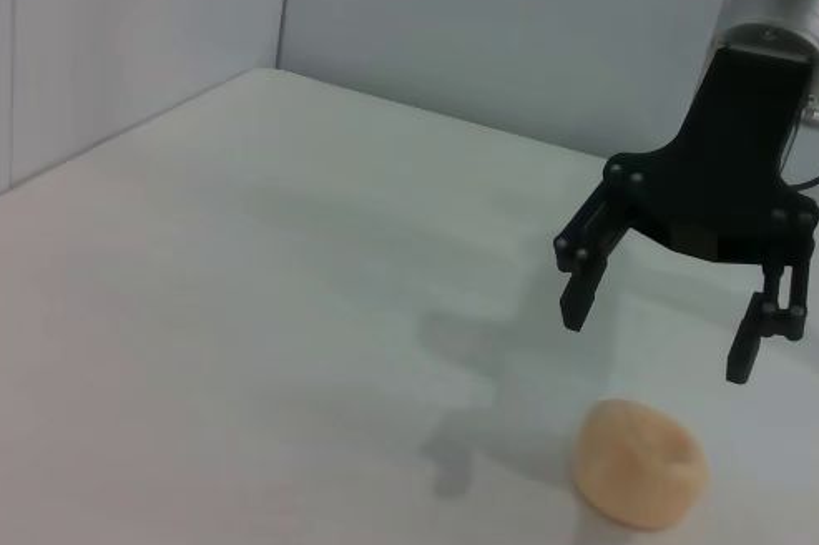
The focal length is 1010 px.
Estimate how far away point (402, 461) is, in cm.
46.4
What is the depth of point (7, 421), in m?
0.43
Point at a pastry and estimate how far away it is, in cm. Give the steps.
Location: (638, 464)
Opposite edges: (577, 433), (698, 500)
Apparent span = √((698 − 577)² + (500 − 433)²) = 138 px
Real span ≈ 6.2 cm
Distance = focal length × real span ÷ apparent span = 1010 × 6.2 ÷ 138 = 45.4 cm
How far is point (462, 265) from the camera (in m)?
0.65
